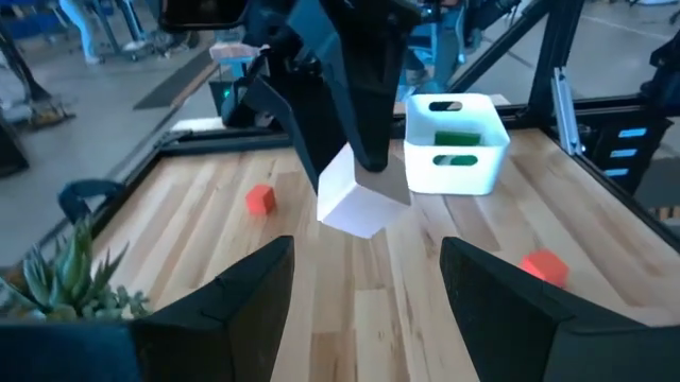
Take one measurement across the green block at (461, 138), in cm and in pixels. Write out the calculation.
Real size ≈ 7.6 cm
Opposite edges: (435, 138), (480, 138)
Size in pixels = 480 - 435 = 45 px
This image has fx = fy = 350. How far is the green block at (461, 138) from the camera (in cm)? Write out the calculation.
Distance = focal length · real size / size in pixels = 350 · 7.6 / 45 = 59.1 cm
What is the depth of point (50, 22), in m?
4.641
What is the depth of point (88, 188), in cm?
53.5
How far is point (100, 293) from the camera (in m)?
0.310
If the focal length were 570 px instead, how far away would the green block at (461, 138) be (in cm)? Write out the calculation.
Distance = focal length · real size / size in pixels = 570 · 7.6 / 45 = 96.3 cm
